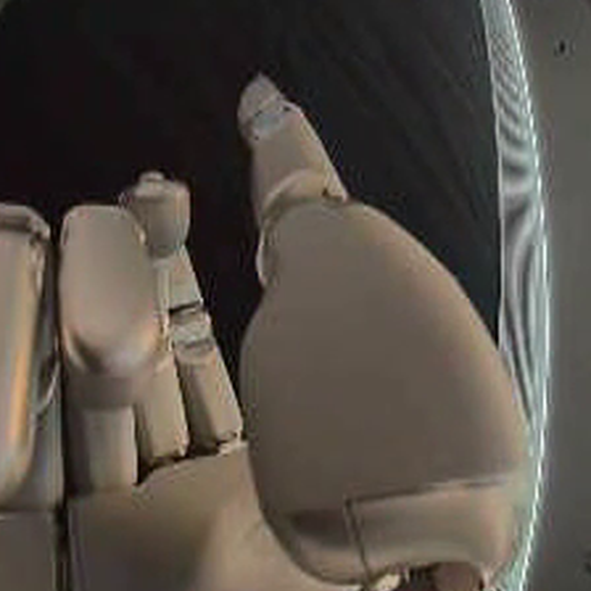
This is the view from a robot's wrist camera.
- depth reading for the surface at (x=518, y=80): 1.74 m
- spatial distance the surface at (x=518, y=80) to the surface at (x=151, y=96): 2.11 m
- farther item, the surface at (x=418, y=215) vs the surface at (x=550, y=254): The surface at (x=550, y=254)
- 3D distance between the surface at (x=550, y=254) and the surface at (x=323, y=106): 1.28 m
